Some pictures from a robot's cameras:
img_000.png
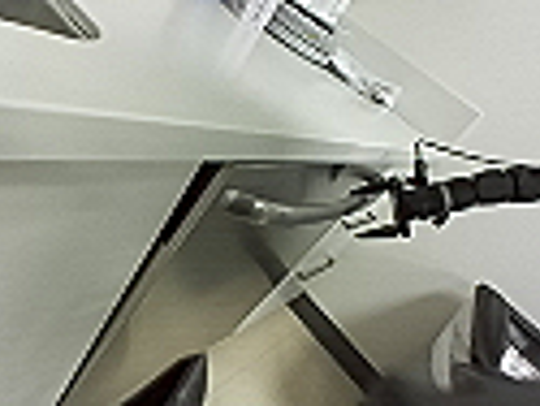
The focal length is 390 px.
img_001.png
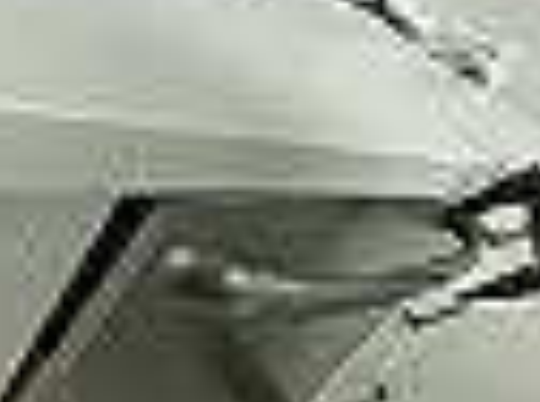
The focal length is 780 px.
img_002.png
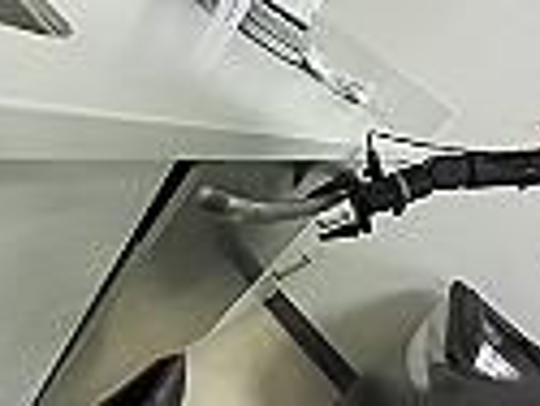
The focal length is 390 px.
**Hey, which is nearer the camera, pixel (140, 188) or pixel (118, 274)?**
pixel (140, 188)

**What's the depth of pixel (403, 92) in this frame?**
approximately 135 centimetres

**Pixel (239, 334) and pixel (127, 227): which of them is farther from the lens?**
pixel (239, 334)

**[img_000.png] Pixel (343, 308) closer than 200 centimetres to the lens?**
yes

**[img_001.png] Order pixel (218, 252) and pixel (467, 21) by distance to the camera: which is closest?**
pixel (218, 252)

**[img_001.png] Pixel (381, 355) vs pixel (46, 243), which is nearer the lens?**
pixel (46, 243)

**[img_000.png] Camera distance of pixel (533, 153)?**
approximately 121 centimetres

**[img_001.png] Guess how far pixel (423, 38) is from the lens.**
approximately 121 centimetres

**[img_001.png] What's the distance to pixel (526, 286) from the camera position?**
approximately 76 centimetres

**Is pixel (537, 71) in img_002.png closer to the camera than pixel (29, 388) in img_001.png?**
no

